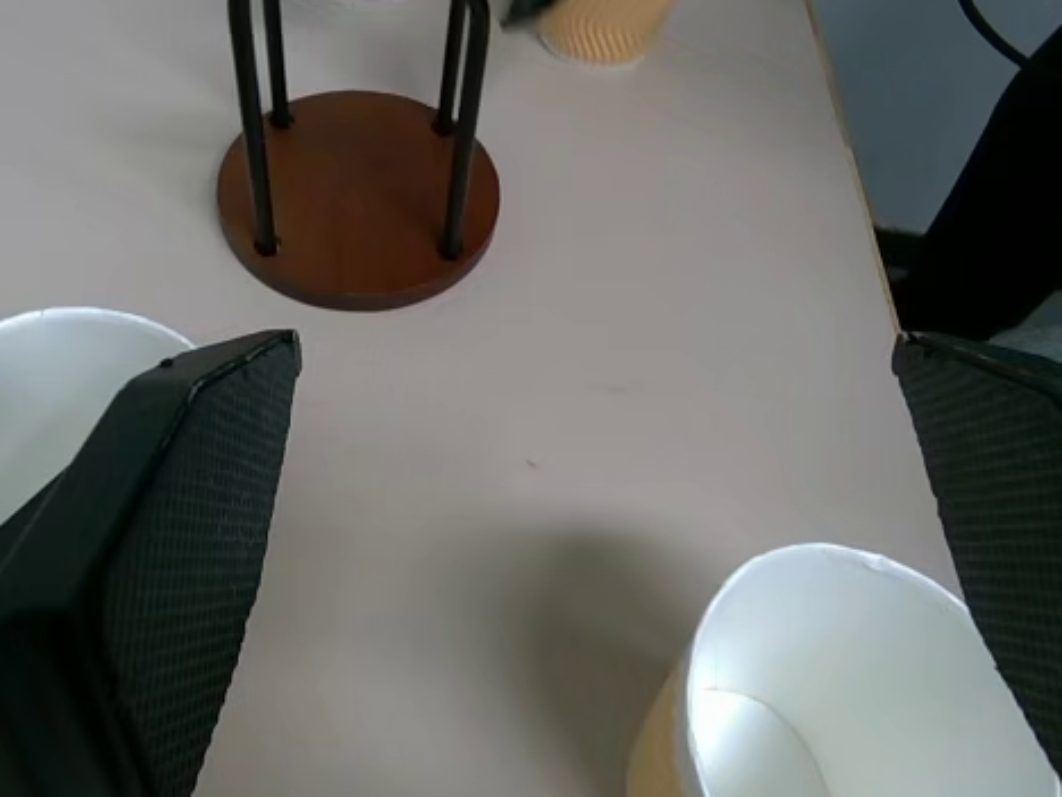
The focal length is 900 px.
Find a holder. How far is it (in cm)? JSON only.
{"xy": [355, 164], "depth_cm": 33.9}
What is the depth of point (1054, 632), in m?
0.07
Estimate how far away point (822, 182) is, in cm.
38.1
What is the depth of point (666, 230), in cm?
35.2
